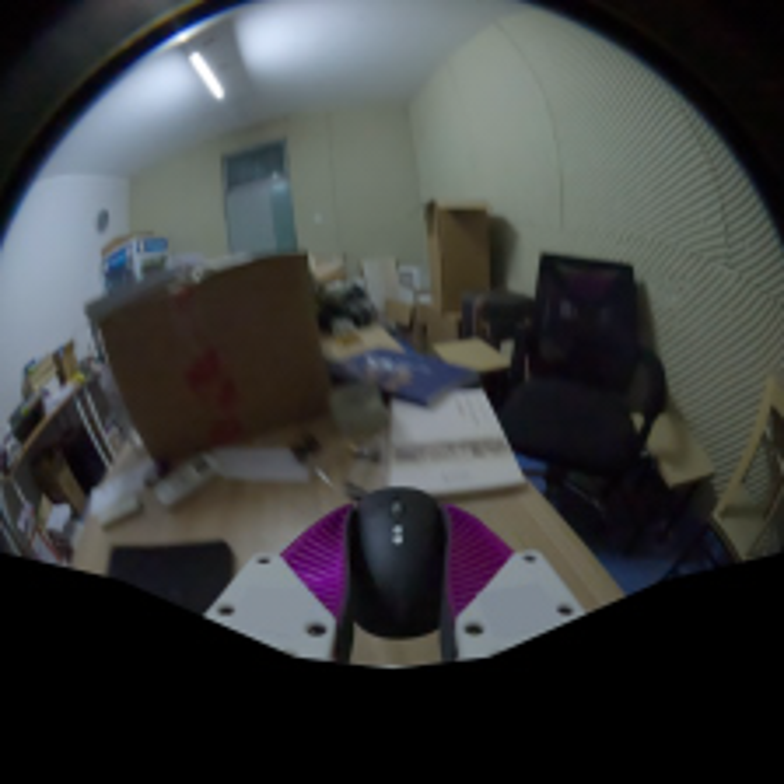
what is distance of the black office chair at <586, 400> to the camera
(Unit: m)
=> 0.974 m.
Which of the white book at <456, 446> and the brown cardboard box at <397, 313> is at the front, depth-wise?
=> The white book.
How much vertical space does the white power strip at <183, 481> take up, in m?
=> 0.018 m.
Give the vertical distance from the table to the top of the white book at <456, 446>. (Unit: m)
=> 0.019 m.
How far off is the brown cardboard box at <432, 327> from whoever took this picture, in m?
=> 2.319 m.
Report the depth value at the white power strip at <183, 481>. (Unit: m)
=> 0.399 m.
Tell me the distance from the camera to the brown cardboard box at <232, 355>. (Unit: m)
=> 0.456 m.
